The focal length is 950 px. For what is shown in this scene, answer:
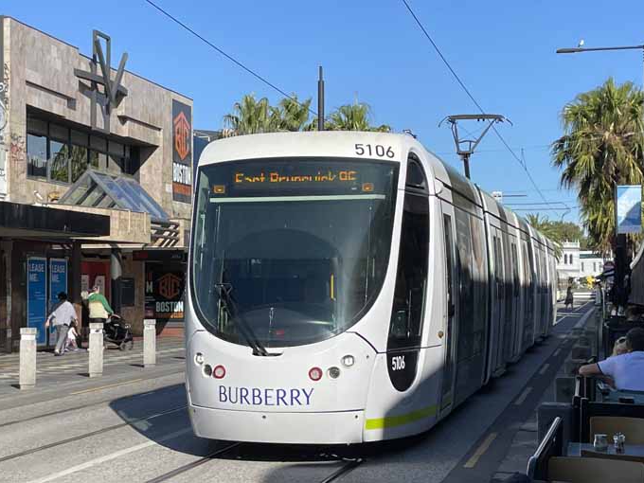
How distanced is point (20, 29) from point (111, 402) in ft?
46.0

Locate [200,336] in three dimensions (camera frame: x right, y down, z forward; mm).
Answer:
(-1180, 923, 9184)

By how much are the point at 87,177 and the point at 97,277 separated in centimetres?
412

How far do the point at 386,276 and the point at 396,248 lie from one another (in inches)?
12.6

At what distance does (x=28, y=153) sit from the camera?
2606 cm

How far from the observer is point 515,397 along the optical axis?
15227 mm

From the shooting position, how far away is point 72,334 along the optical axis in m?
25.0

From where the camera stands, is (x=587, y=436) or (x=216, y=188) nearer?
(x=587, y=436)

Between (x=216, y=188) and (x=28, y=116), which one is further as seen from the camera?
(x=28, y=116)

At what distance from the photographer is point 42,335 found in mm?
26267

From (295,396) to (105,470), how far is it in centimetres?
194

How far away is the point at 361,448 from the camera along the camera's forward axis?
10.1 m

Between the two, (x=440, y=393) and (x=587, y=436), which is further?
(x=440, y=393)

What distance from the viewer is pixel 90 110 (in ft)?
93.4

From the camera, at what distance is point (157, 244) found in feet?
96.9

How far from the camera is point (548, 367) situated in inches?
823

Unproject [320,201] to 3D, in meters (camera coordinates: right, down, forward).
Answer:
(-0.01, -0.40, 9.46)

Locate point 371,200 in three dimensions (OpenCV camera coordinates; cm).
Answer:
(50, -41, 947)

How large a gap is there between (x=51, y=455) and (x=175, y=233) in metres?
20.4

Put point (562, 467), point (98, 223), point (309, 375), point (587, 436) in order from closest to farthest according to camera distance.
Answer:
point (562, 467)
point (587, 436)
point (309, 375)
point (98, 223)

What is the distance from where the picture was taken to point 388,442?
34.2 feet

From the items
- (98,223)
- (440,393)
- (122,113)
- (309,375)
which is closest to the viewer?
(309,375)

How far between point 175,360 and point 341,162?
559 inches
